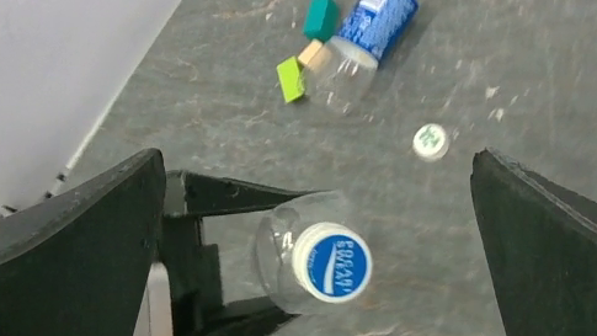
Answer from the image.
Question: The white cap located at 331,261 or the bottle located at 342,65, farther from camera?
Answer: It would be the bottle.

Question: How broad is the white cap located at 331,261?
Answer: Somewhere near 3.4 centimeters.

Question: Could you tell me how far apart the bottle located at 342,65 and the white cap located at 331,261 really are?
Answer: ~35.0 centimeters

